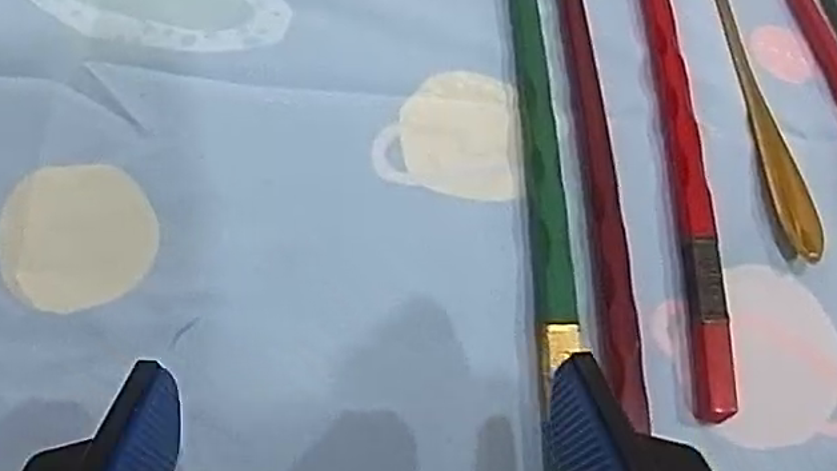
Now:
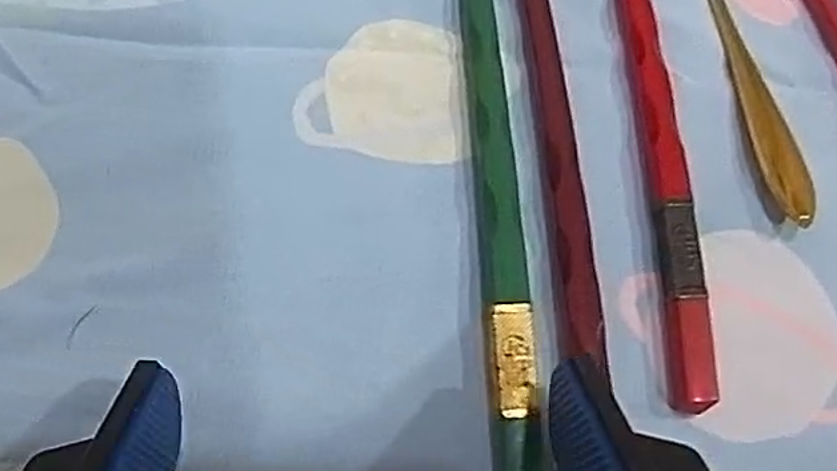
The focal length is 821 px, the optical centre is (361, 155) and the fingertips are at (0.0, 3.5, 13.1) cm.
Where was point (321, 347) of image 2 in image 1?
[393, 361]
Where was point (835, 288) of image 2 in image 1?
out of view
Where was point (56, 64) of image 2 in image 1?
[152, 99]
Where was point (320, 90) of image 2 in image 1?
[395, 132]
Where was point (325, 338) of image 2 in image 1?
[398, 353]
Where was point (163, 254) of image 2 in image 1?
[255, 275]
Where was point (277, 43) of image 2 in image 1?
[356, 89]
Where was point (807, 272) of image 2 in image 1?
[815, 303]
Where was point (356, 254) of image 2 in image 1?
[427, 279]
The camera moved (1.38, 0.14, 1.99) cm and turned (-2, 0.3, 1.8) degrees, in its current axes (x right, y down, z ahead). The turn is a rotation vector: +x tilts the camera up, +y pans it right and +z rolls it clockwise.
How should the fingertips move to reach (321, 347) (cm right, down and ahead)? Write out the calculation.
Match in image 1: (393, 361)
Lens distortion: small
Without the rotation = (393, 361) rotated by (2, -0.3, -1.8) degrees = (394, 330)
Shift in x = 394 - 321 = 73 px
Pixels from centre = 394 - 361 = 33 px
Depth = (focal length * move right - pixels from centre * move ahead) / shift = (821 * 1.38 - 33 * 1.99) / 73 = (1132.98 - 65.67) / 73 = 1067.31 / 73 = 14.6 cm
Right of the camera = (x - centre x) * depth / focal length = (321 - 361) * 14.6 / 821 = -0.7 cm
Down from the camera = (y - centre y) * depth / focal length = (347 - 155) * 14.6 / 821 = 3.4 cm
From the fingertips = (right, down, depth) - fingertips = (-0.7, 3.4, 14.6) - (0.0, 3.5, 13.1) = (-0.7, -0.1, 1.5) cm
Between the fingers? maybe
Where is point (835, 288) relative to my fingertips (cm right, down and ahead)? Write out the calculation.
Match in image 1: out of view, so can't triangulate
Depth: about 14.3 cm
Right of the camera: about 9.5 cm
Down from the camera: about 2.7 cm
From the fingertips = (right, down, depth) - fingertips = (9.5, 2.7, 14.3) - (0.0, 3.5, 13.1) = (9.5, -0.8, 1.2) cm
Between the fingers? no
